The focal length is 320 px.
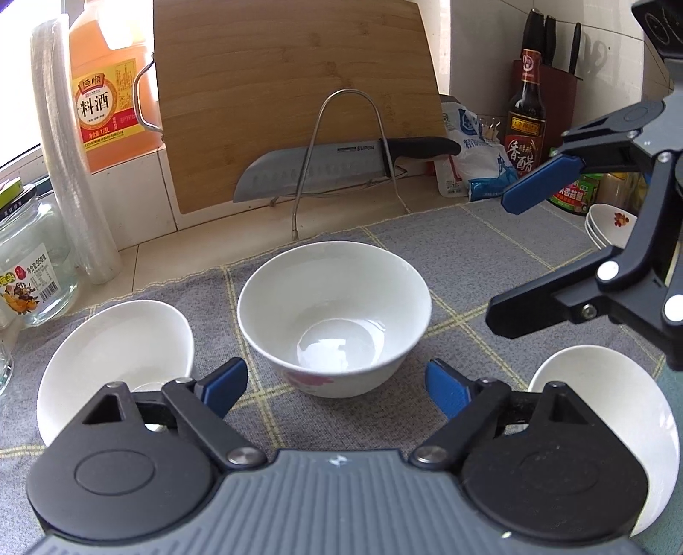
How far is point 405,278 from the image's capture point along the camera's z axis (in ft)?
0.651

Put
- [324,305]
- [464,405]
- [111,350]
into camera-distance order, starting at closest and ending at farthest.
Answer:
[464,405]
[111,350]
[324,305]

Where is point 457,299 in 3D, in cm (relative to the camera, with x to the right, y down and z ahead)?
(9.9, 1.1, 25.2)

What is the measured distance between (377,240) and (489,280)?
120 millimetres

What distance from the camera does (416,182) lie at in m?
0.467

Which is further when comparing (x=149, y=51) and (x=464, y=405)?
(x=149, y=51)

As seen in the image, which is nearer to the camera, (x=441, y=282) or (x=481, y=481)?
(x=481, y=481)

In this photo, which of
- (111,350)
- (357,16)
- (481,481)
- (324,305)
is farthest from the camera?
(357,16)

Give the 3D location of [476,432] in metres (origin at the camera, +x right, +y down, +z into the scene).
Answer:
(0.035, 0.037, 0.069)

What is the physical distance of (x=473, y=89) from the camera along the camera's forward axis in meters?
0.438

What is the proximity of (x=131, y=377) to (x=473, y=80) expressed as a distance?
612mm

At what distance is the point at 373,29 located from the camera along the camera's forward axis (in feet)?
0.992

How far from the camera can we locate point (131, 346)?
173 mm

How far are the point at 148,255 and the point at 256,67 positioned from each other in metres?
0.242

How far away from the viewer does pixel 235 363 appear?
133 mm

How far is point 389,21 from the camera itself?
30.8 cm

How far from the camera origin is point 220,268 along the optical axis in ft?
0.952

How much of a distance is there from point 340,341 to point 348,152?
215mm

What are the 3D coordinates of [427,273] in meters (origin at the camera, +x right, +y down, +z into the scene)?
(0.081, -0.012, 0.280)

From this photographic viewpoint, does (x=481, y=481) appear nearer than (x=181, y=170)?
Yes

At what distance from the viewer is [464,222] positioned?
1.179 feet

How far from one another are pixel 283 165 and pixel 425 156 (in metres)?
0.184

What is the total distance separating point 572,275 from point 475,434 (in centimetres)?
5.5
